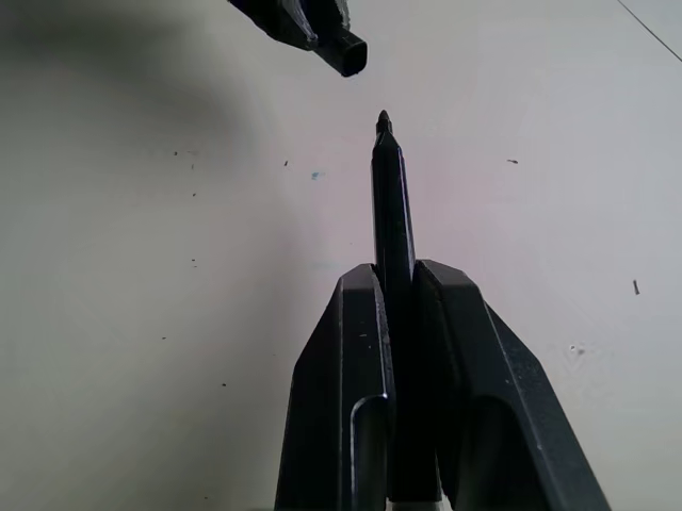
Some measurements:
Camera-to-spot at (505, 339) range? Roughly is fine. About 7 centimetres
The marker @ (391, 218) is how far from the camera? Roughly is fine. About 9 centimetres
Camera-to-spot at (389, 392) range? Roughly is fine. About 6 centimetres
Compute the depth of the spot at (362, 311) in camera coordinates. Roughly is fine. About 7 centimetres
How far is the marker @ (391, 218) from the spot at (505, 339)? Roughly is fine. About 4 centimetres
Compare the spot at (250, 297) with the spot at (262, 177): which one is closer to the camera? The spot at (250, 297)
Which one is more in the foreground, the spot at (382, 148) or the spot at (182, 184)? The spot at (382, 148)
Work out how far the spot at (182, 184) is from the spot at (382, 148). Roughly is fine. About 8 centimetres
